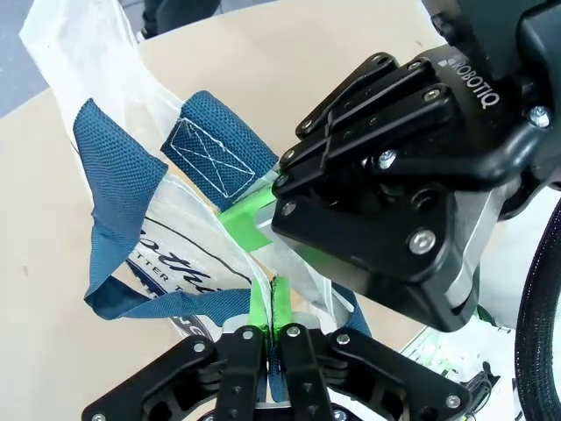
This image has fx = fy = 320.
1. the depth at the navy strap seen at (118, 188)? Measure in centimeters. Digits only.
11
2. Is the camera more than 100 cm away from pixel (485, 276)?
Nope.
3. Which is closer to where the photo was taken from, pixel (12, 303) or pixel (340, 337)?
pixel (340, 337)
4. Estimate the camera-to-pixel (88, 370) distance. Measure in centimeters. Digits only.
31
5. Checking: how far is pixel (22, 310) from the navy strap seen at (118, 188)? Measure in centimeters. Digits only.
34
